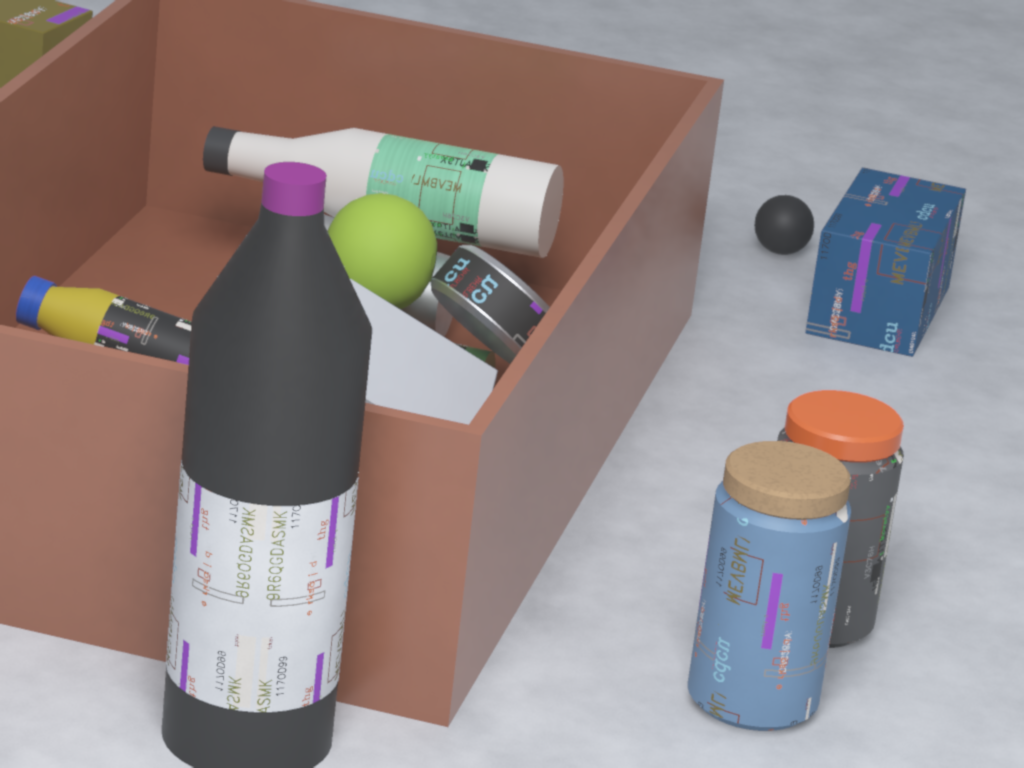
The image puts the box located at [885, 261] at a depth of 2.27 meters.
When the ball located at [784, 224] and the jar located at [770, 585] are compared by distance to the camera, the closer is the jar.
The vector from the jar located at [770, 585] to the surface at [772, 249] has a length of 0.68 meters.
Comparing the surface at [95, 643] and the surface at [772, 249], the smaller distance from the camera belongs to the surface at [95, 643].
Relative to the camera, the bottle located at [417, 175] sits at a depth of 2.18 meters.
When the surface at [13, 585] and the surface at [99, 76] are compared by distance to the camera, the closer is the surface at [13, 585].
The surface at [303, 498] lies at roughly 1.66 meters from the camera.
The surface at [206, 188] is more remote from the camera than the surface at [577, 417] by 0.40 meters.
